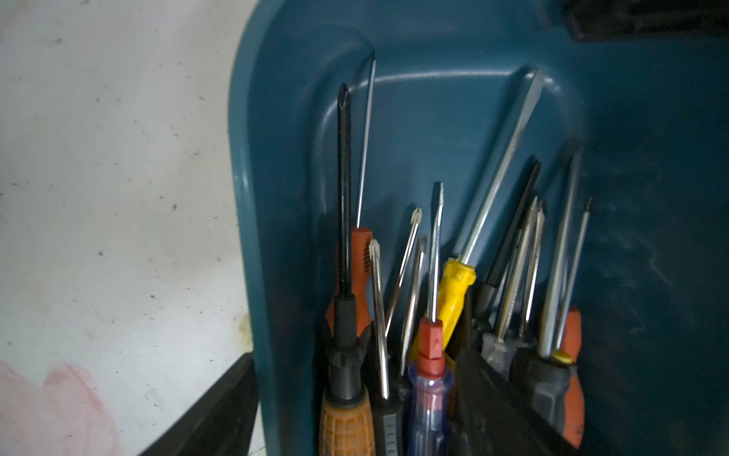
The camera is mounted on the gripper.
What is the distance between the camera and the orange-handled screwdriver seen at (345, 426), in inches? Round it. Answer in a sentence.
From the viewpoint of this photo, the orange-handled screwdriver seen at (345, 426) is 4 inches away.

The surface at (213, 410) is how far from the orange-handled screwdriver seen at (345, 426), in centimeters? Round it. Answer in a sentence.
The straight-line distance between the orange-handled screwdriver seen at (345, 426) and the surface at (213, 410) is 4 centimeters.

